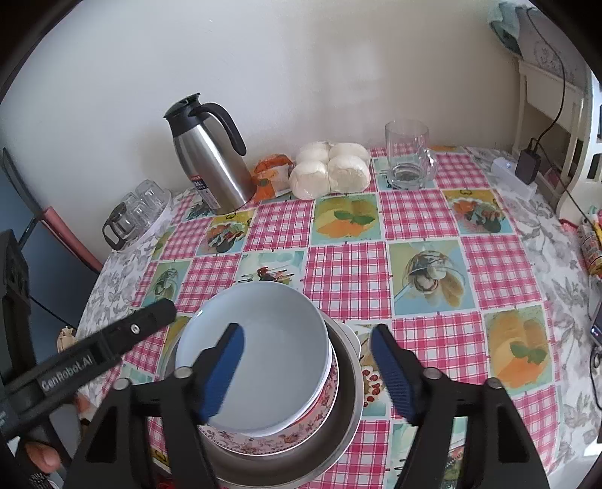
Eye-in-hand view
Query: What's the camera's distance to the pink gingham tablecloth near (x=414, y=214) (cm)?
Result: 34.5
Query: Check whether the camera can see a plain pale wall.
Result: Yes.
Query: How far apart, point to point, are point (x=248, y=296) and the white bowl near (x=252, y=357) (cm)?
Result: 4.9
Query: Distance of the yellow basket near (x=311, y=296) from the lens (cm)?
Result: Yellow basket not visible.
Query: What depth would a depth sensor at the camera report for point (x=214, y=307) (cm)?
Result: 17.6
Query: Would you say the metal pan near (x=346, y=406) sits under 9 cm away from the camera?
Result: No.
Query: What depth does the camera see point (x=343, y=112) at (cm)?
Result: 46.6
